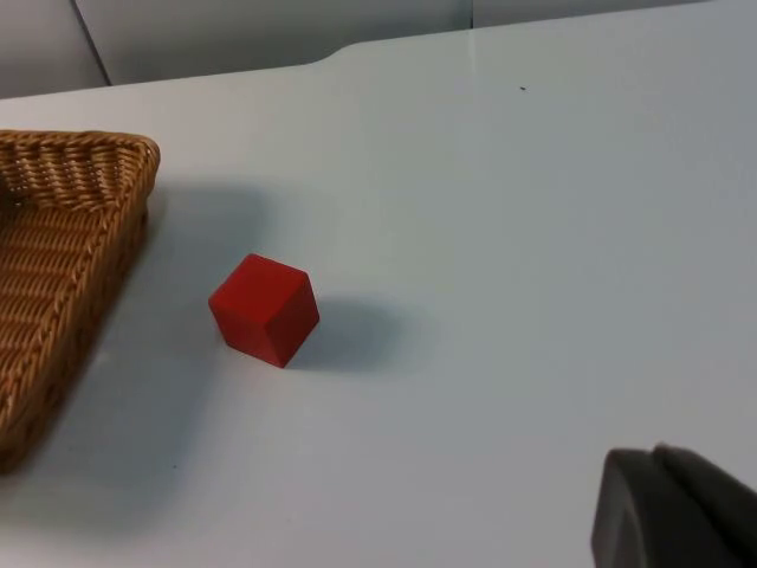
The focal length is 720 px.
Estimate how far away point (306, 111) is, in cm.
68.7
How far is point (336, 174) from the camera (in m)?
0.625
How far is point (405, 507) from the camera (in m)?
0.424
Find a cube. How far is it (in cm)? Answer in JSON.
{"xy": [264, 309], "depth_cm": 46.8}
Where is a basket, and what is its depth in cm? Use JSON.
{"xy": [59, 236], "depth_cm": 59.3}
